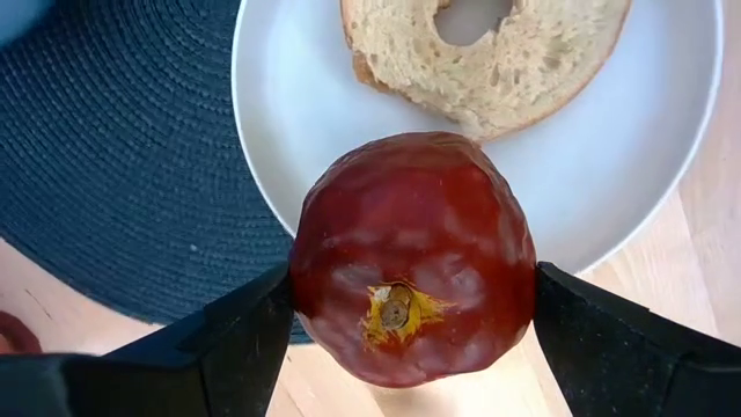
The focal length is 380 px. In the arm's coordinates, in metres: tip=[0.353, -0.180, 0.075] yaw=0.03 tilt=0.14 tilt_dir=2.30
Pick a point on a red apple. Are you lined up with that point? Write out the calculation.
Red apple: pixel (412, 255)
Going straight down, the gripper lands at: (408, 278)
Error right in the picture ≈ 0.000 m
Error up in the picture ≈ 0.015 m
Picture right, in the arm's axes = (cos(yaw), sin(yaw)) = (cos(0.03), sin(0.03)) = (1.000, 0.030)
Picture up, in the arm's axes = (-sin(yaw), cos(yaw)) = (-0.030, 1.000)
Move = error right × picture right + error up × picture up = 0.000 × (1.000, 0.030) + 0.015 × (-0.030, 1.000) = (0.000, 0.015) m
Target = tip + move = (0.353, -0.180) + (0.000, 0.015) = (0.353, -0.165) m
Distance to move = √(0.000² + 0.015²) = 0.015 m
Lined up (within 0.02 m)? 0.015 < 0.02, so yes
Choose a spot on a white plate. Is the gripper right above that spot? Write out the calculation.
White plate: pixel (626, 174)
Going straight down, the gripper lands at: (408, 278)
Error right in the picture ≈ 0.094 m
Error up in the picture ≈ 0.021 m
Picture right, in the arm's axes = (cos(yaw), sin(yaw)) = (cos(0.03), sin(0.03)) = (1.000, 0.030)
Picture up, in the arm's axes = (-sin(yaw), cos(yaw)) = (-0.030, 1.000)
Move = error right × picture right + error up × picture up = 0.094 × (1.000, 0.030) + 0.021 × (-0.030, 1.000) = (0.093, 0.024) m
Target = tip + move = (0.353, -0.180) + (0.093, 0.024) = (0.446, -0.156) m
Distance to move = √(0.093² + 0.024²) = 0.096 m
Lined up (within 0.02 m)? 0.096 ≥ 0.02, so no
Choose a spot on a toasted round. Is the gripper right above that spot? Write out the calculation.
Toasted round: pixel (498, 58)
Going straight down, the gripper lands at: (408, 278)
Error right in the picture ≈ 0.032 m
Error up in the picture ≈ 0.067 m
Picture right, in the arm's axes = (cos(yaw), sin(yaw)) = (cos(0.03), sin(0.03)) = (1.000, 0.030)
Picture up, in the arm's axes = (-sin(yaw), cos(yaw)) = (-0.030, 1.000)
Move = error right × picture right + error up × picture up = 0.032 × (1.000, 0.030) + 0.067 × (-0.030, 1.000) = (0.030, 0.068) m
Target = tip + move = (0.353, -0.180) + (0.030, 0.068) = (0.383, -0.112) m
Distance to move = √(0.030² + 0.068²) = 0.074 m
Lined up (within 0.02 m)? 0.074 ≥ 0.02, so no
